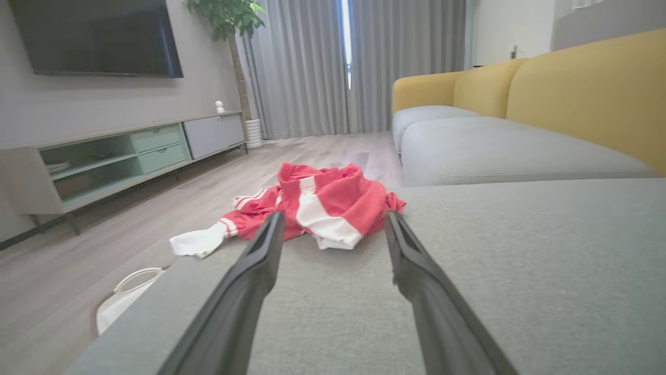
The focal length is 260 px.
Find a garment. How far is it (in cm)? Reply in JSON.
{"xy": [334, 203], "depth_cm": 31.5}
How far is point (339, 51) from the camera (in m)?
3.47
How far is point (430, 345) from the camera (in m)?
0.07
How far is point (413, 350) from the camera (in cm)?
19.4
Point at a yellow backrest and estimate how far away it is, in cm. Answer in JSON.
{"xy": [588, 89], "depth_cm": 86.4}
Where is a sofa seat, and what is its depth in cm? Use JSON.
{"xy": [463, 150], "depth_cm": 78.6}
